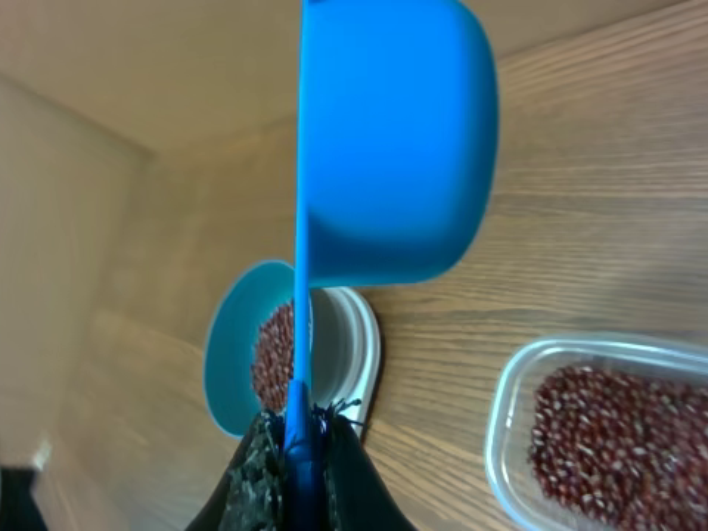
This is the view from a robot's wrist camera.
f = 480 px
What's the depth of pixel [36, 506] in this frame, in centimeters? Around 92.8 cm.
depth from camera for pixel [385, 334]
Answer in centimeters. Around 47.4 cm.
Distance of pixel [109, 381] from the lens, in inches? Around 34.6 in.
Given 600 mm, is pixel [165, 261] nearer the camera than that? No.
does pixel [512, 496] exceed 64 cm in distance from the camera No.
